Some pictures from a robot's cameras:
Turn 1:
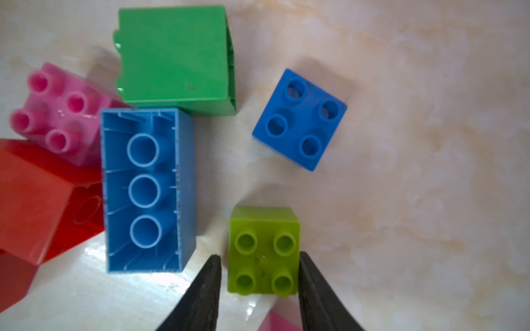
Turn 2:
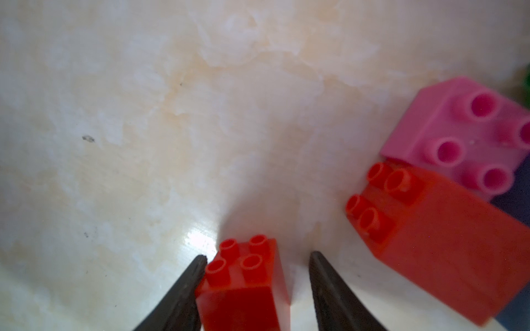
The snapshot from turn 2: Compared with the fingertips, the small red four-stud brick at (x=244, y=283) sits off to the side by 6 mm left.
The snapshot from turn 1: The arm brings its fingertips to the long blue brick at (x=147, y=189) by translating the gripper 48 mm left, 41 mm up and 3 mm forward.
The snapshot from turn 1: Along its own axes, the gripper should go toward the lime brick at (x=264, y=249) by 2 mm right and 18 mm up.
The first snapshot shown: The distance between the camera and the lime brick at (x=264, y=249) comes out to 82 mm.
